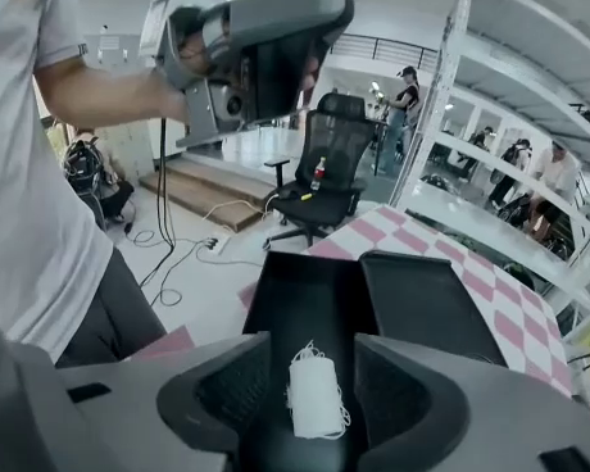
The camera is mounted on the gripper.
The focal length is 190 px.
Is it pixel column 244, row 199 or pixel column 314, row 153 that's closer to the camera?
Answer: pixel column 314, row 153
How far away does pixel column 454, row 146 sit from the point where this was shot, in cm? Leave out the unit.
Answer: 69.1
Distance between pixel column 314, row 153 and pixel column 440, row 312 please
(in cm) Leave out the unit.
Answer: 131.3
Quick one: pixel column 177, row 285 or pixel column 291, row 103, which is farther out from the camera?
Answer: pixel column 177, row 285
